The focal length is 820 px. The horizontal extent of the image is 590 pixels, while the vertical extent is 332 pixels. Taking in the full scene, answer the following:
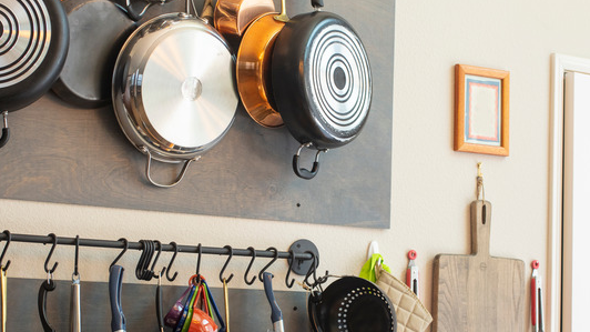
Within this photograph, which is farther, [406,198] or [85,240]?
[406,198]

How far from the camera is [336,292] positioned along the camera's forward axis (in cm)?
174

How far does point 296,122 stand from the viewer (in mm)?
1689

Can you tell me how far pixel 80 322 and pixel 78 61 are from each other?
495mm

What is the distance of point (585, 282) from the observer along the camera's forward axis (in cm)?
210

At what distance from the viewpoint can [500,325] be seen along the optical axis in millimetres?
2005

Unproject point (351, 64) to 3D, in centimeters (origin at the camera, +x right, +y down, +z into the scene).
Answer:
(12, -22, 177)

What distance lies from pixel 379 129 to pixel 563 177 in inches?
21.5

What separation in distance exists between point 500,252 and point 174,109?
3.04 feet

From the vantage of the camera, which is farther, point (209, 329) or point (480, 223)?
point (480, 223)

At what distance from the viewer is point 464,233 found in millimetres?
2017

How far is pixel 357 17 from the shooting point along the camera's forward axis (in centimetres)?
193

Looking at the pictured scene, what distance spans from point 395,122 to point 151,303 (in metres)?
0.72

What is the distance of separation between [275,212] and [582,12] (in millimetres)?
1045

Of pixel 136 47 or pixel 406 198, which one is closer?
pixel 136 47

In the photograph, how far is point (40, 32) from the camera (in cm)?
147

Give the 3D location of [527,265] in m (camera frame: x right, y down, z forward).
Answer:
(0.58, 0.25, 2.09)

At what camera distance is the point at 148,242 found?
1.61 metres

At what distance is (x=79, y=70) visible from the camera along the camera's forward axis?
159 centimetres

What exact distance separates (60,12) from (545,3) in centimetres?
129

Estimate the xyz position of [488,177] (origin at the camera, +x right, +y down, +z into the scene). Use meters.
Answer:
(0.48, 0.03, 2.06)
